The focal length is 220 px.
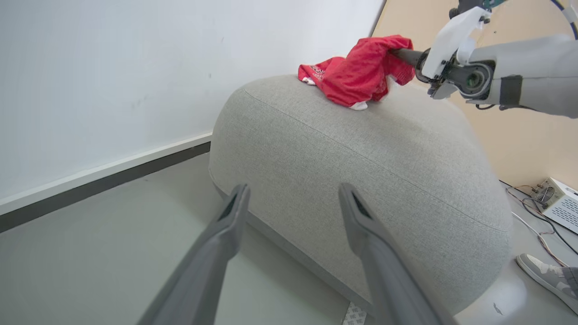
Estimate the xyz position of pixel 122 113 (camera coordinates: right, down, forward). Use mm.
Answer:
(-359, -129, 464)

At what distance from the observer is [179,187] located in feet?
1.945

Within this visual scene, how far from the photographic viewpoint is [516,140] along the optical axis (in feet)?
4.005

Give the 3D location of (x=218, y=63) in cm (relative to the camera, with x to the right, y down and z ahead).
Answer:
(-19.4, -30.3, 60.0)

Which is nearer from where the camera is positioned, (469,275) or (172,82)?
(469,275)

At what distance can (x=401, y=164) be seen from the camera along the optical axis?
0.324m

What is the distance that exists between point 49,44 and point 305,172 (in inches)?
17.62

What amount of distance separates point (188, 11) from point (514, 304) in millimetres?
1153

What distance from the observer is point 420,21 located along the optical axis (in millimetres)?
1259

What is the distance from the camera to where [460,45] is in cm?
29.3

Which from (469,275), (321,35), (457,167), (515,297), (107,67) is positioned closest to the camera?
(469,275)

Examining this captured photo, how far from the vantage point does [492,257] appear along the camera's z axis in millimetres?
287

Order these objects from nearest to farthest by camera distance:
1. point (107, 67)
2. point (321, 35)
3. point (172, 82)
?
point (107, 67), point (172, 82), point (321, 35)

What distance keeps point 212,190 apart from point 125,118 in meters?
0.266

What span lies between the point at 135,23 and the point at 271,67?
0.466 metres

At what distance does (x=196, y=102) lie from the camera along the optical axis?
61.0 cm

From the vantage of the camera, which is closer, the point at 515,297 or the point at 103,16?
the point at 103,16

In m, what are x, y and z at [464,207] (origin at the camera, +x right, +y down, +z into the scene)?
(0.242, 0.047, 0.296)

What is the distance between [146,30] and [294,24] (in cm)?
52.2

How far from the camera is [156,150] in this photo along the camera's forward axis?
1.896 feet

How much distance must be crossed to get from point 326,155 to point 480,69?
0.239 m

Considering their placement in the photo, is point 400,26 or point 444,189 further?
point 400,26

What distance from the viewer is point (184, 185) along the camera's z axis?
0.603m
